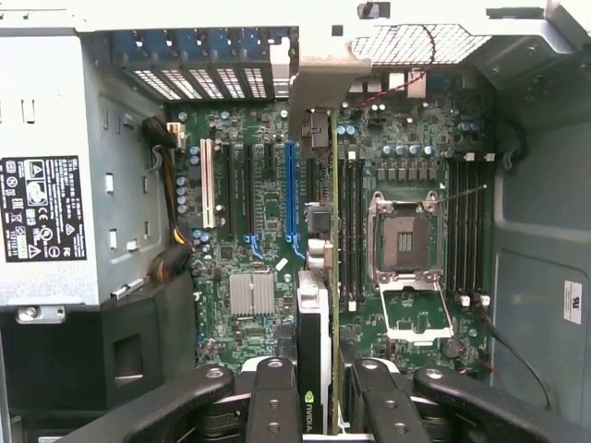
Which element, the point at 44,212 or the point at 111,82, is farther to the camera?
the point at 111,82

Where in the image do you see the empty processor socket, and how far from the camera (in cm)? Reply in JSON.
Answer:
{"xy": [405, 242], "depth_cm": 37.2}

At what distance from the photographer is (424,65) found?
0.33 metres

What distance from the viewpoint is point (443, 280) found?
0.38 meters

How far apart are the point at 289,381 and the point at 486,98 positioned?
37.0 centimetres

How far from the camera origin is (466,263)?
37.5 cm

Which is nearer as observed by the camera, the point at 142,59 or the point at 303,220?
the point at 142,59

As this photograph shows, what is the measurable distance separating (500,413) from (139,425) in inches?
3.12

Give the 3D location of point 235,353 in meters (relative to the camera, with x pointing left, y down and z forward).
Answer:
(0.061, 0.133, 0.380)

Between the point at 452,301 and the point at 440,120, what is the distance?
0.19 metres

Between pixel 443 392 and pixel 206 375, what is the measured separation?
0.204ft

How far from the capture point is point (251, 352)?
38.0 cm

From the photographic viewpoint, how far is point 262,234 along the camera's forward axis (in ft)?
1.21

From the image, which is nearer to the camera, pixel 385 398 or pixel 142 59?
pixel 385 398

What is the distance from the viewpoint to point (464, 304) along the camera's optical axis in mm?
361

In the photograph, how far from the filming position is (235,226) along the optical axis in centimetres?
36.9

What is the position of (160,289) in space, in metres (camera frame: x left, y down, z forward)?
(0.103, 0.049, 0.278)

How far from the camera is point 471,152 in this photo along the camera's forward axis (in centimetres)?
36.4

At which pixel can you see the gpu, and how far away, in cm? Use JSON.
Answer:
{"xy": [314, 315], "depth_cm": 12.6}
